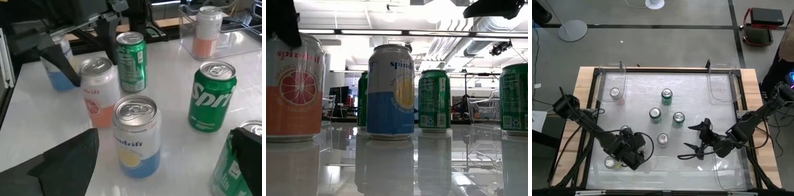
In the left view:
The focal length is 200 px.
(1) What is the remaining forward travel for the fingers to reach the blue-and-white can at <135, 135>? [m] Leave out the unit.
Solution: 0.106
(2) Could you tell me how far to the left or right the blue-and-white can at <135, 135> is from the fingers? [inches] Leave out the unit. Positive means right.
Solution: -1.0
